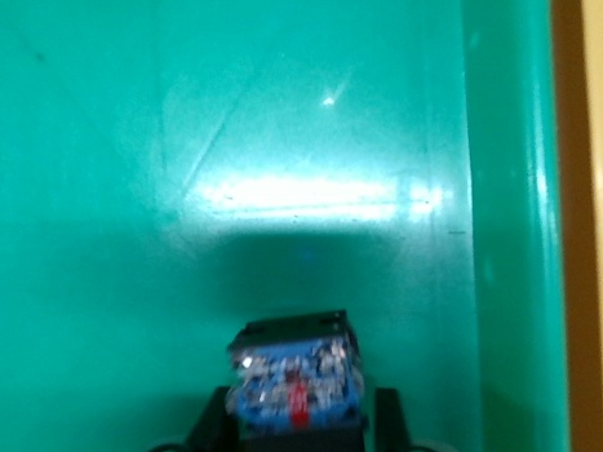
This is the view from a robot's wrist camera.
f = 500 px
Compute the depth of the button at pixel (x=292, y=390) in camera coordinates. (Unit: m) ~0.136m
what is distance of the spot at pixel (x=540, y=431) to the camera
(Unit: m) ~0.151m
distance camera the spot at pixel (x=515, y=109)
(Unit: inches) ~6.1in
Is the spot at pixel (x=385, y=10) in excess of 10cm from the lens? yes
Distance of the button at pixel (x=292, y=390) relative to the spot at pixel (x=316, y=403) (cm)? ~0.8cm
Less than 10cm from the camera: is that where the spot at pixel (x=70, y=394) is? no
